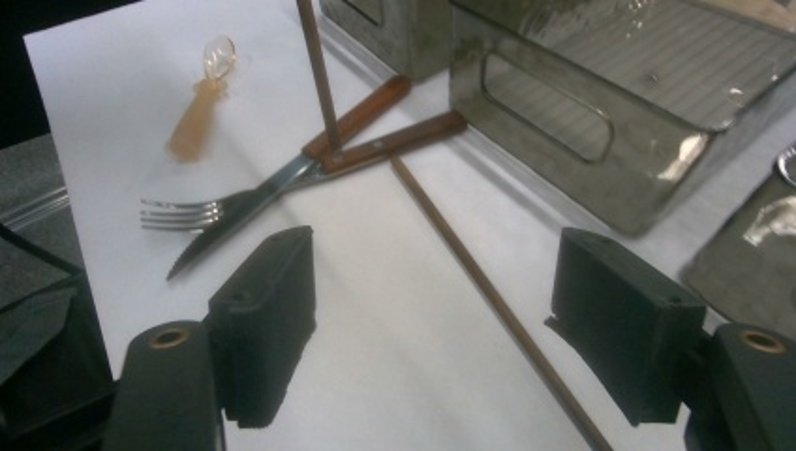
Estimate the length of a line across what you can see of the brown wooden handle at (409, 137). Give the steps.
Physical span: about 9.6 cm
Endpoints: (325, 170), (462, 118)
Span in the image = sqrt((462 - 325)^2 + (170 - 118)^2) = 147 px
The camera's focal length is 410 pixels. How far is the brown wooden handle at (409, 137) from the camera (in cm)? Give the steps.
Distance = focal length * physical span / span in the image = 410 * 9.6 / 147 = 26.8 cm
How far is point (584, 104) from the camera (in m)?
0.19
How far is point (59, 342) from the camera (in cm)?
26.8
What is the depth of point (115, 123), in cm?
30.5
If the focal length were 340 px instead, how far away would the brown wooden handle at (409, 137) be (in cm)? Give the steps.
Distance = focal length * physical span / span in the image = 340 * 9.6 / 147 = 22.2 cm
